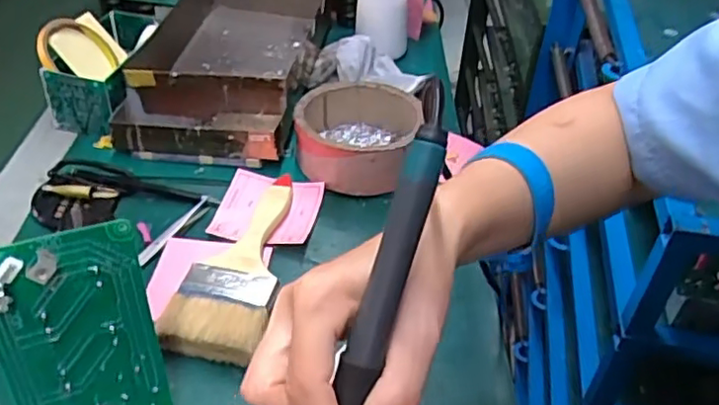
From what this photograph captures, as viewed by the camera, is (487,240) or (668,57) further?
(668,57)

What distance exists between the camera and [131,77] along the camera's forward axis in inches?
23.50

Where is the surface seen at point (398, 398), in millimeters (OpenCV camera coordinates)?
(14, 72, 230)

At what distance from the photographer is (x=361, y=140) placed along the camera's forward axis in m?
0.64

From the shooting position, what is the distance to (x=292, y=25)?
0.86 meters

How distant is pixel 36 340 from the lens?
1.097 ft

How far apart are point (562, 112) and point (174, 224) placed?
1.051ft

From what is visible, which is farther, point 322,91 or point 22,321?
point 322,91

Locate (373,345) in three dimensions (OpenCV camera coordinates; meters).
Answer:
(0.005, 0.053, 0.232)

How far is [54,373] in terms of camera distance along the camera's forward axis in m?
0.35

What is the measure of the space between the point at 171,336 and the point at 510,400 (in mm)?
240

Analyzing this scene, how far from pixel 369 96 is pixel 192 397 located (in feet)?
1.13

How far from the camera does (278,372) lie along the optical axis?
0.24 metres

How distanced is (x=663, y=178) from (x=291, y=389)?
24.0cm

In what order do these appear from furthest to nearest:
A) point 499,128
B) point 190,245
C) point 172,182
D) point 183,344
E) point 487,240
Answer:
point 499,128 → point 172,182 → point 190,245 → point 183,344 → point 487,240

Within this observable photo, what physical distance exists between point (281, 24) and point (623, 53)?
0.44 meters

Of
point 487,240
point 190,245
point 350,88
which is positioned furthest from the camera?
point 350,88

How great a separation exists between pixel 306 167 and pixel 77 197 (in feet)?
0.66

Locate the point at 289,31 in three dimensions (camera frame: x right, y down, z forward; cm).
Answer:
(-9.5, -23.4, 86.0)

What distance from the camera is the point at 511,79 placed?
52.62 inches

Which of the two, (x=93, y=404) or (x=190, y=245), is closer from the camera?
(x=93, y=404)

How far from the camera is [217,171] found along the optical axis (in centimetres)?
59.4

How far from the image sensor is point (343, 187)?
0.57m
